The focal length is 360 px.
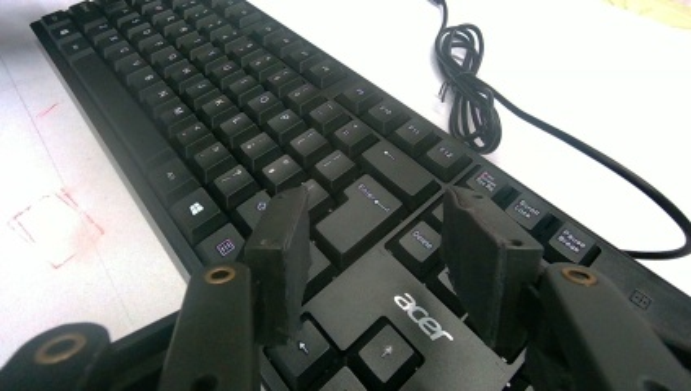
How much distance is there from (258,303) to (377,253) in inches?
2.82

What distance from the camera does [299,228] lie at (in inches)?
3.36

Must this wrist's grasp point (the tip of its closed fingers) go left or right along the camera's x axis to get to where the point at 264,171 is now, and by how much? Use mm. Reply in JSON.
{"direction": "left", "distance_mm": 44}

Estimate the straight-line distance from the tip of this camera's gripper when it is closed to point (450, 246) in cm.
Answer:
2.8

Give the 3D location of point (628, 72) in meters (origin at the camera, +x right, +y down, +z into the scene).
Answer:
(0.189, -0.082, 0.234)

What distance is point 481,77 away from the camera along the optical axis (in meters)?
0.23

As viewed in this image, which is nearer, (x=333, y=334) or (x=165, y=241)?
(x=333, y=334)

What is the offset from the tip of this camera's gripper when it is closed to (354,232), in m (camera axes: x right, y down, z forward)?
(-0.005, 0.008, 0.025)

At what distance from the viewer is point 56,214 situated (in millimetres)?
169

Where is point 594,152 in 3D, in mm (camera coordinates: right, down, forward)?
(90, -15, 127)

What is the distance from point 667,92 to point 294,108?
0.23 meters

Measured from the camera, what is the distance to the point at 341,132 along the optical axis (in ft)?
0.55

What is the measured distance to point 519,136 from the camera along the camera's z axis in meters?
0.20

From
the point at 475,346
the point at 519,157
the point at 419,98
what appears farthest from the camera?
the point at 419,98

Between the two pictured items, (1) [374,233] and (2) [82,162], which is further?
(2) [82,162]

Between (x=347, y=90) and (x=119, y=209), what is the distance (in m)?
0.13

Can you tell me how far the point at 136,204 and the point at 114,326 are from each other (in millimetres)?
59

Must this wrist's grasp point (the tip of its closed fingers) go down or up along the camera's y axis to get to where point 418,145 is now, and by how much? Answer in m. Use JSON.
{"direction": "up", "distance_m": 0.029}

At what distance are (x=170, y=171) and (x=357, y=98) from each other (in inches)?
3.77

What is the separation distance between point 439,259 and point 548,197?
7.8cm

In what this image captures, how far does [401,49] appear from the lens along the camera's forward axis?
0.25 meters

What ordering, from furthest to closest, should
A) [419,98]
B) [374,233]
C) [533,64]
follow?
[533,64] > [419,98] > [374,233]

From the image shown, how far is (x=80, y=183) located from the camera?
180 mm

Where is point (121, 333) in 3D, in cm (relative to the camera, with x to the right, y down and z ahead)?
(-8.6, 5.3, 13.6)

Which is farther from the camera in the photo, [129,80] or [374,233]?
[129,80]

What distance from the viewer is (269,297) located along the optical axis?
2.90 inches

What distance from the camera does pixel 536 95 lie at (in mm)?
219
